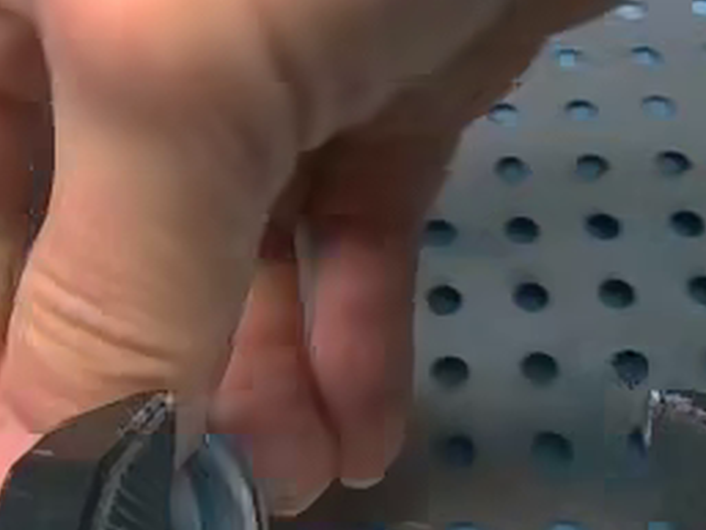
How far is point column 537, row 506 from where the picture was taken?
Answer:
Around 17.5 cm.
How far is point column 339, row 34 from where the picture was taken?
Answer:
Around 8.5 cm.
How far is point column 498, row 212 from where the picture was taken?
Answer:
Around 21.5 cm.
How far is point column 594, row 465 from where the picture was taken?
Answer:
Around 18.1 cm.
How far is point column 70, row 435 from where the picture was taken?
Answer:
Around 8.9 cm.
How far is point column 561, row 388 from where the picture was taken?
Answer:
Around 19.0 cm.
